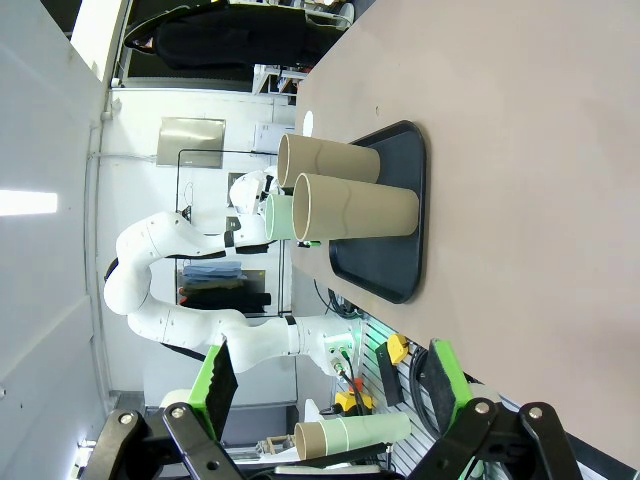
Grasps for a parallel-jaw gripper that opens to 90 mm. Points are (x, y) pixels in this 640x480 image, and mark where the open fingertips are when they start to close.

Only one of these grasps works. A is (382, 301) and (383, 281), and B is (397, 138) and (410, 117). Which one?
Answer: A

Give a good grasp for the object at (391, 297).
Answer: [[386, 304], [388, 281]]

